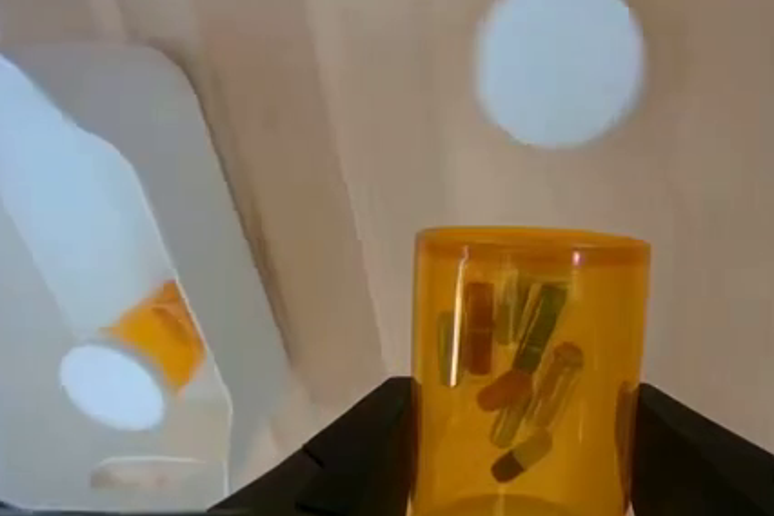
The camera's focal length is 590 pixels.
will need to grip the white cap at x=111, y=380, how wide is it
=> 4.3 cm
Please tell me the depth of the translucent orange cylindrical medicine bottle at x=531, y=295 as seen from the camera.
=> 8.8 cm
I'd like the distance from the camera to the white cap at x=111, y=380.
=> 22.9 cm
